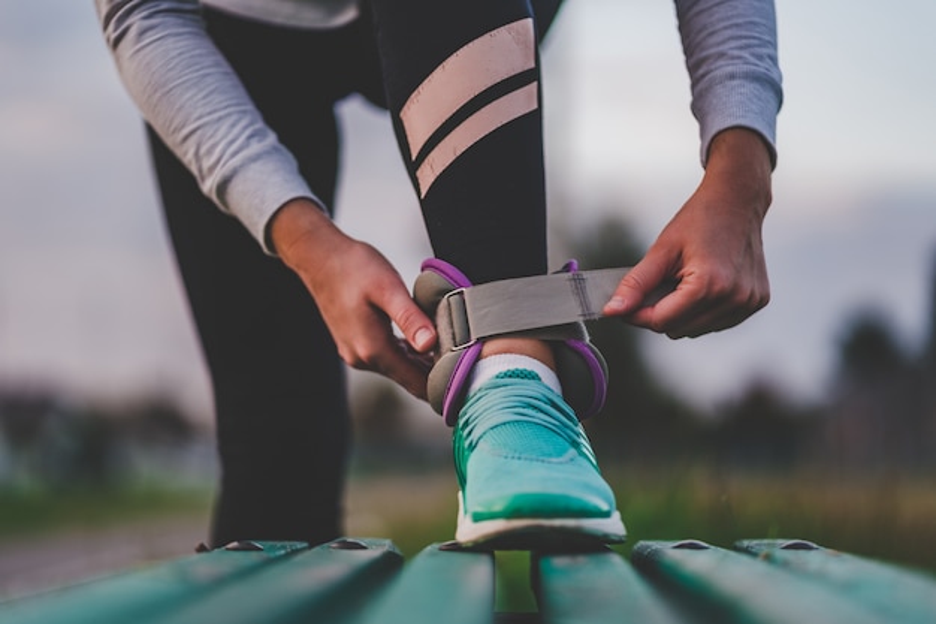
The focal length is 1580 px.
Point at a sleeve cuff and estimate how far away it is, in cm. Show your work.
Location: (739, 111)
Opposite edges: (699, 118), (781, 102)
Size in the image = √((781 - 699)² + (118 - 102)²) = 84 px
Real size ≈ 5.9 cm
Distance = focal length × real size / size in the image = 1580 × 5.9 / 84 = 111.0 cm
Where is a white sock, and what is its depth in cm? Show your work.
Location: (510, 364)
Opposite edges: (473, 368), (555, 373)
Size in the image = √((555 - 473)² + (373 - 368)²) = 82 px
Real size ≈ 5.4 cm
Distance = focal length × real size / size in the image = 1580 × 5.4 / 82 = 104.0 cm
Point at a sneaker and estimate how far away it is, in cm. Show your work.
Location: (528, 470)
Opposite edges: (480, 386), (571, 546)
Size in the image = √((571 - 480)² + (546 - 386)²) = 184 px
Real size ≈ 11.0 cm
Distance = focal length × real size / size in the image = 1580 × 11.0 / 184 = 94.5 cm
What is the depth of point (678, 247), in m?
1.021
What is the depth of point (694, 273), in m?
1.001
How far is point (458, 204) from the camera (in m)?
1.044
